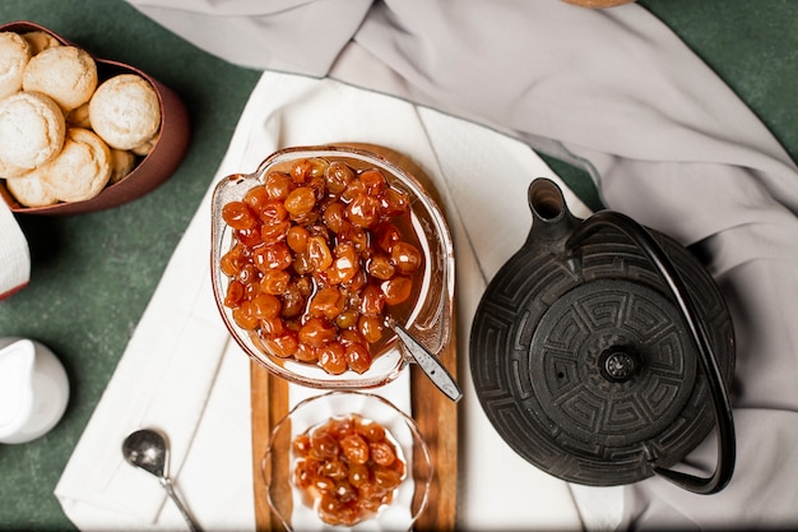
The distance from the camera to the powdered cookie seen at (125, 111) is 0.764 m.
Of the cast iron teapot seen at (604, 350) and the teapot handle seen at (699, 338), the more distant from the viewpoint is the cast iron teapot.
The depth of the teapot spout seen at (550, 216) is 0.721 m.
